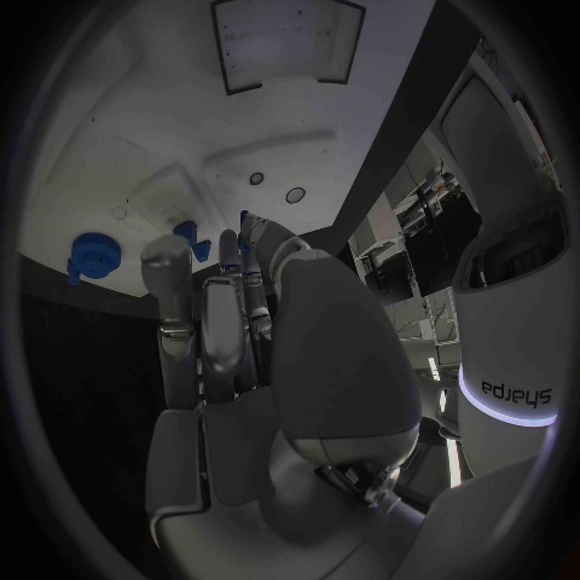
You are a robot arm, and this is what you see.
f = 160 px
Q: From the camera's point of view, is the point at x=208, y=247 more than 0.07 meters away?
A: Yep.
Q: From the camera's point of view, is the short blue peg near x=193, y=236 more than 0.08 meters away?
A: Yep.
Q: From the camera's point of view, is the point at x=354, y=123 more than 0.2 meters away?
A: Nope.
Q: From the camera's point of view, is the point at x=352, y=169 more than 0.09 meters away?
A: Yep.
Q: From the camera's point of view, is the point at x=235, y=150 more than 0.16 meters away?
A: Nope.
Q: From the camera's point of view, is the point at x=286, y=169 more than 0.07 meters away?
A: Yep.
